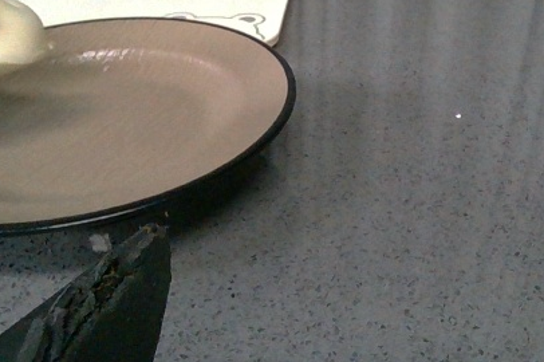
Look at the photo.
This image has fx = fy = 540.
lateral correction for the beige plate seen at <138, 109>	Left: 12.9 centimeters.
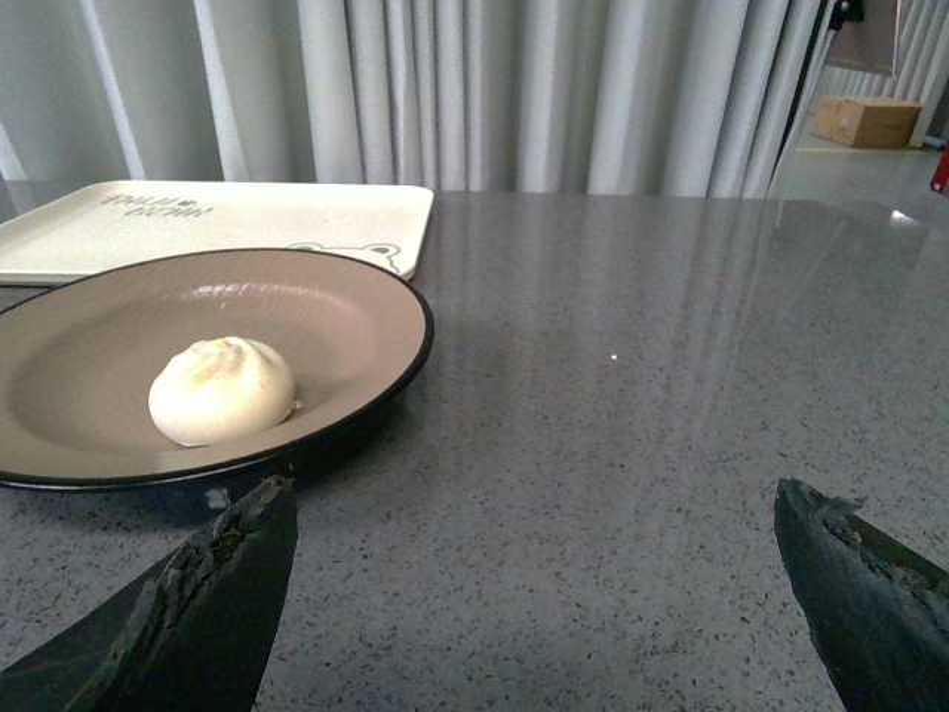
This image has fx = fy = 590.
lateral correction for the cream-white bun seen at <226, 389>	Left: 10.7 centimeters.
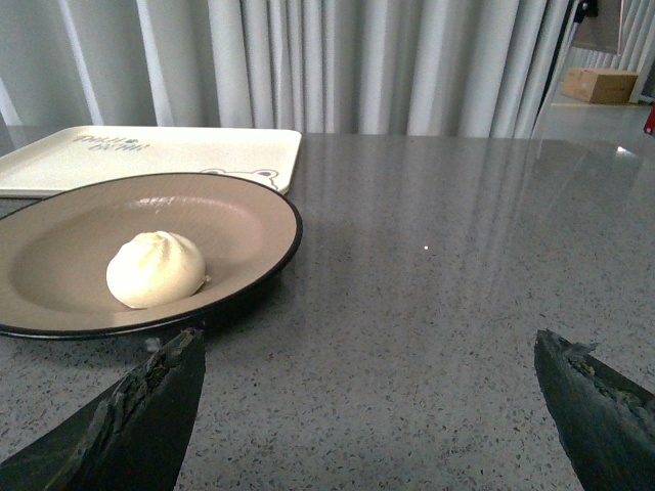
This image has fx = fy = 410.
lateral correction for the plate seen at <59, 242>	Left: 21.0 centimeters.
